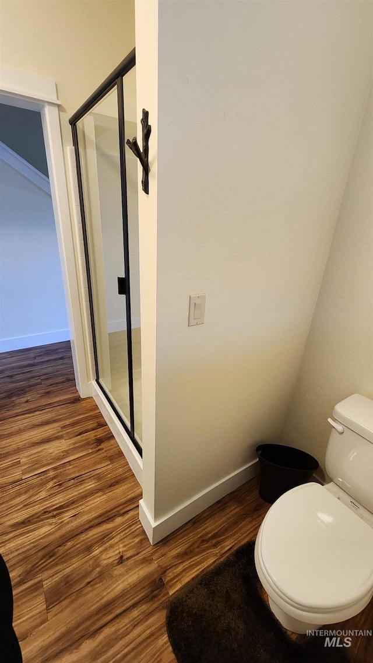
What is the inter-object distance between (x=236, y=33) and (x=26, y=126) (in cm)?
248

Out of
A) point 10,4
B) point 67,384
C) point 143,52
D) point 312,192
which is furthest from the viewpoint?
point 67,384

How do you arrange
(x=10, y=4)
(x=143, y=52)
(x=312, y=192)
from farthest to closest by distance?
(x=10, y=4)
(x=312, y=192)
(x=143, y=52)

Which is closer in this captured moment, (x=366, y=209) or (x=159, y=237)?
(x=159, y=237)

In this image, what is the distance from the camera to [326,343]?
1.37 metres

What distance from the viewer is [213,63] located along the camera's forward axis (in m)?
0.67

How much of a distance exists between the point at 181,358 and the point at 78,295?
1.29m

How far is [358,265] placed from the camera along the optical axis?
1.18m

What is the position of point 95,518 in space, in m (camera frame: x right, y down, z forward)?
(-0.48, 0.98, 1.38)

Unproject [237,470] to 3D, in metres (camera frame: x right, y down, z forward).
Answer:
(0.30, 0.82, 1.55)

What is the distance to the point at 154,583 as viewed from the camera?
45.2 inches

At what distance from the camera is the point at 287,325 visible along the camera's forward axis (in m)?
1.30

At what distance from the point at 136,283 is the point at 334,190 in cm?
100

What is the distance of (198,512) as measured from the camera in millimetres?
1426

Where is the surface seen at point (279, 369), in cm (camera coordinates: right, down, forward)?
(49, 20, 140)

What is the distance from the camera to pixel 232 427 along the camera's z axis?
4.38ft

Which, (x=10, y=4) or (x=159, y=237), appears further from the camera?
(x=10, y=4)

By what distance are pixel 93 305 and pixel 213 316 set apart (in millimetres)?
1297

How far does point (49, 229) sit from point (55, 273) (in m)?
0.45

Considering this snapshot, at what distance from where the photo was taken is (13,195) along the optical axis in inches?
97.3

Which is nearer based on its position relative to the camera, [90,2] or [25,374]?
[90,2]

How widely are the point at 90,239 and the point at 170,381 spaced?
4.28 ft

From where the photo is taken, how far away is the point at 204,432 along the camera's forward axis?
121 cm
